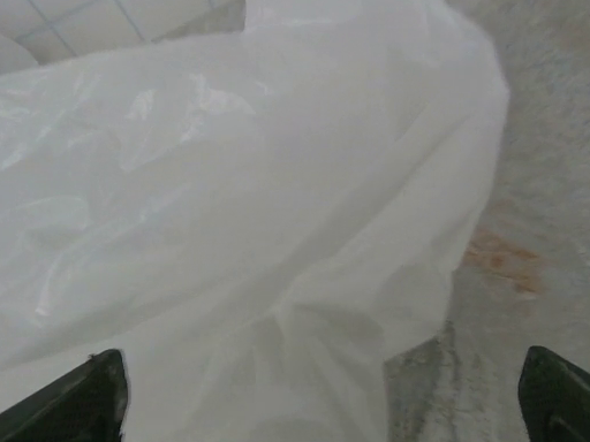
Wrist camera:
- Now find how far point (546, 226) is from point (545, 408). (Unit: meters)
= 0.124
- Checking: how far is point (545, 408) from my camera right now, in meters?
= 0.083
- How far is point (575, 236) from point (387, 317), in meters?
= 0.084
- Camera-wise, point (186, 408) or point (108, 420), which is closer?
= point (108, 420)
- dist point (186, 408) to point (108, 420), in meters?
= 0.122
- From this vantage point, how far off is point (387, 317), in meters?
= 0.190
- Looking at this photo, what's the depth of point (546, 226), in meters?
= 0.186
- Is point (186, 5) at less than 0.19 m from the camera? (yes/no)
= no
